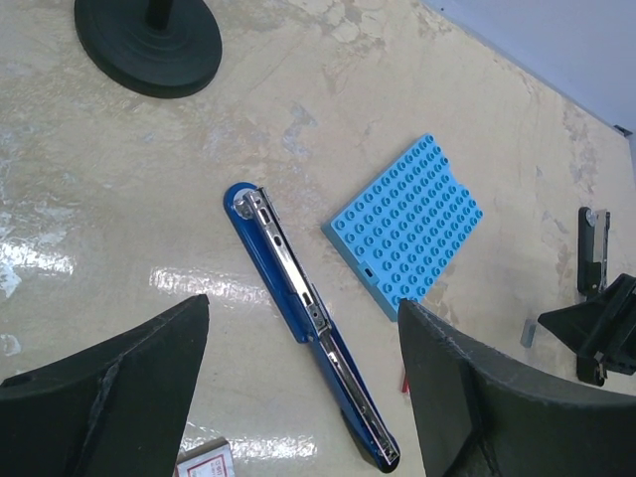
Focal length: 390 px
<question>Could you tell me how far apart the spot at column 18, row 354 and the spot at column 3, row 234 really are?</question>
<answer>Just about 8.0 cm.</answer>
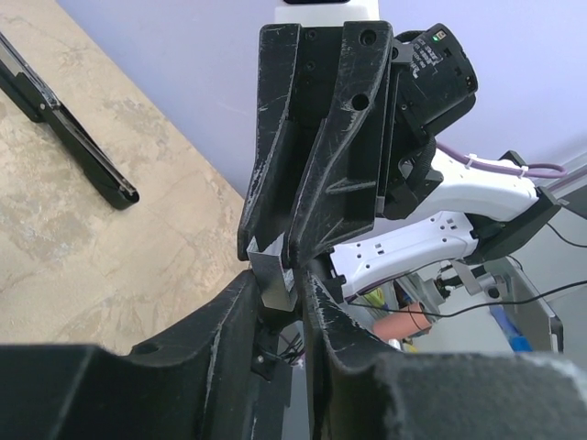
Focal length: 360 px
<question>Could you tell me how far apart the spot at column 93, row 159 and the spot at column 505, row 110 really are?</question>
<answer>Just about 66.9 cm.</answer>
